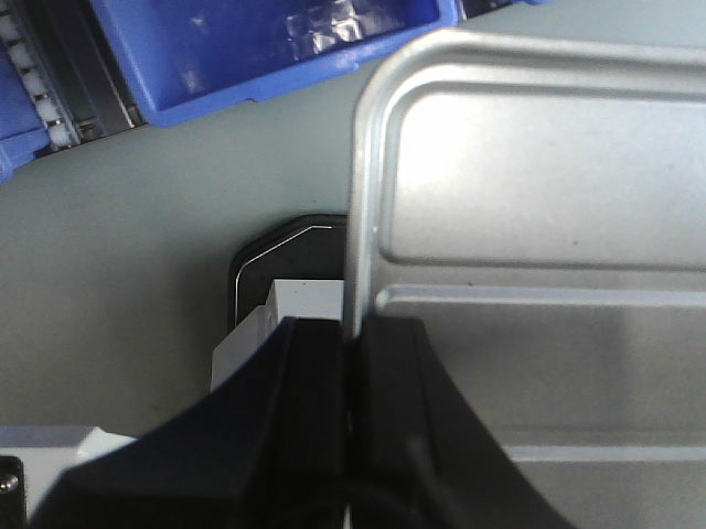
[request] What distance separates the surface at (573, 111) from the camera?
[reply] 12.4 cm.
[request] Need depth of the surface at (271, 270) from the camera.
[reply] 87.8 cm.
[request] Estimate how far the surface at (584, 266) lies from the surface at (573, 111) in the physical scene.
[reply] 3.7 cm.
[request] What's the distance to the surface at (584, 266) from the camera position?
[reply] 13.4 cm.
